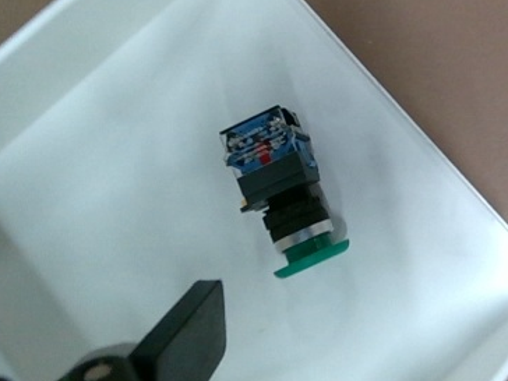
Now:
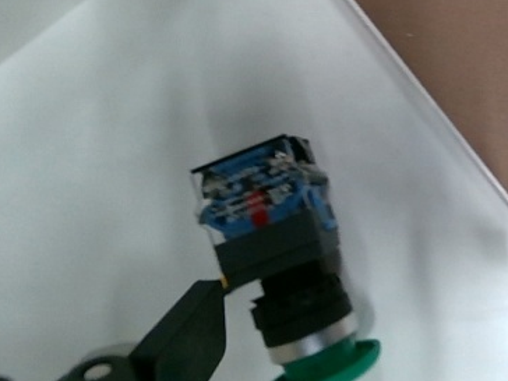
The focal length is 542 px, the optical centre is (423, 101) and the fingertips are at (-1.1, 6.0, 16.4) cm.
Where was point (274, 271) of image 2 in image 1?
[276, 192]
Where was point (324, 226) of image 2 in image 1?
[307, 164]
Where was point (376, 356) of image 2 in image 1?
[346, 246]
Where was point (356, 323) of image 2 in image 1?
[331, 226]
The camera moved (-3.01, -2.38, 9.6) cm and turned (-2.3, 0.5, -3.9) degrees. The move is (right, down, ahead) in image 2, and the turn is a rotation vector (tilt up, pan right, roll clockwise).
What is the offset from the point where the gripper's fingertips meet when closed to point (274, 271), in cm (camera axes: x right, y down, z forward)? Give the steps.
Same point in image 1: (276, 192)
Lens distortion: small
With the camera's turn undone = (276, 192) rotated by (2.3, -0.5, 3.9) degrees = (267, 160)
Shift in y = 160 - 271 = -111 px
Pixels from centre = 160 - 101 = 59 px
Depth = (focal length · move down - pixels from centre · move ahead) / shift = (542 · (-2.38) - 59 · 9.6) / (-111) = (-1289.96 - 566.4) / (-111) = -1856.36 / (-111) = 16.7 cm
Right of the camera = (x - centre x) · depth / focal length = (274 - 423) · 16.7 / 542 = -4.6 cm
Down from the camera = (y - centre y) · depth / focal length = (271 - 101) · 16.7 / 542 = 5.2 cm
From the fingertips = (right, down, depth) - fingertips = (-4.6, 5.2, 16.7) - (-1.1, 6.0, 16.4) = (-3.5, -0.8, 0.3) cm
Is that point where the fingertips would close? maybe
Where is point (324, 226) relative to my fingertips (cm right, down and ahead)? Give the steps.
Same point in image 1: (307, 164)
Lens distortion: small
With the camera's turn undone = (307, 164) rotated by (2.3, -0.5, 3.9) degrees = (299, 134)
Shift in y = 134 - 226 = -92 px
Pixels from centre = 134 - 101 = 33 px
Depth = (focal length · move down - pixels from centre · move ahead) / shift = (542 · (-2.38) - 33 · 9.6) / (-92) = (-1289.96 - 316.8) / (-92) = -1606.76 / (-92) = 17.5 cm
Right of the camera = (x - centre x) · depth / focal length = (324 - 423) · 17.5 / 542 = -3.2 cm
Down from the camera = (y - centre y) · depth / focal length = (226 - 101) · 17.5 / 542 = 4.0 cm
From the fingertips = (right, down, depth) - fingertips = (-3.2, 4.0, 17.5) - (-1.1, 6.0, 16.4) = (-2.1, -2.0, 1.1) cm
Is that point where the fingertips would close? maybe
